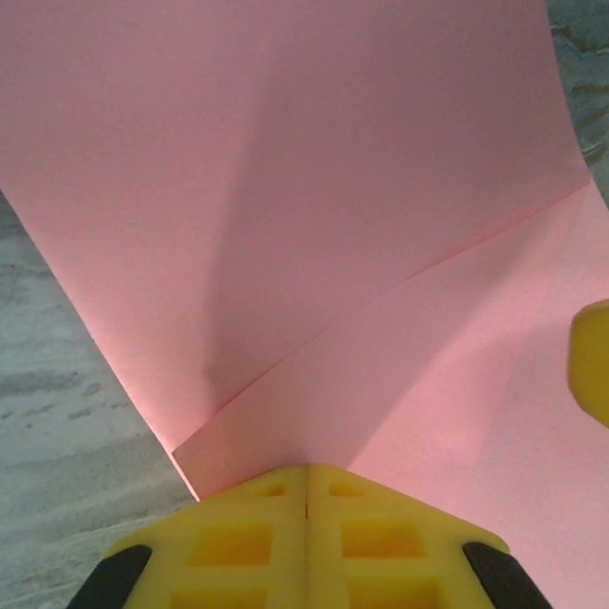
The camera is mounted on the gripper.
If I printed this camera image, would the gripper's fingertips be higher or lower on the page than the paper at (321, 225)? Lower
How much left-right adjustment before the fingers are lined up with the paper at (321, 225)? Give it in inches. Right by 0.1 inches
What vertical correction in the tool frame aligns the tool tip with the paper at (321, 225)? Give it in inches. Up by 1.9 inches
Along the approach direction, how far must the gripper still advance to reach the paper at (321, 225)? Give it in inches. ~0.5 inches
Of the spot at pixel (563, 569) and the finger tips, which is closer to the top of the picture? The finger tips
